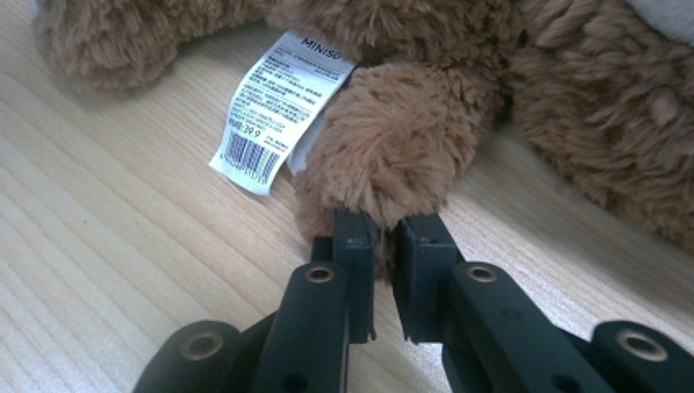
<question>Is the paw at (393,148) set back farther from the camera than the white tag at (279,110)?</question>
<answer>No.</answer>
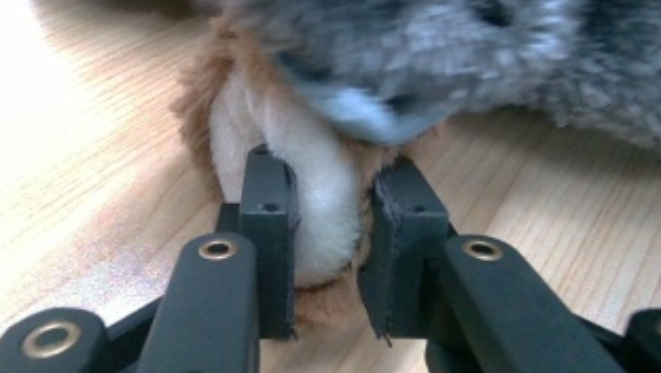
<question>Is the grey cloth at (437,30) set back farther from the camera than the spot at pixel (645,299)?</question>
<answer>No.</answer>
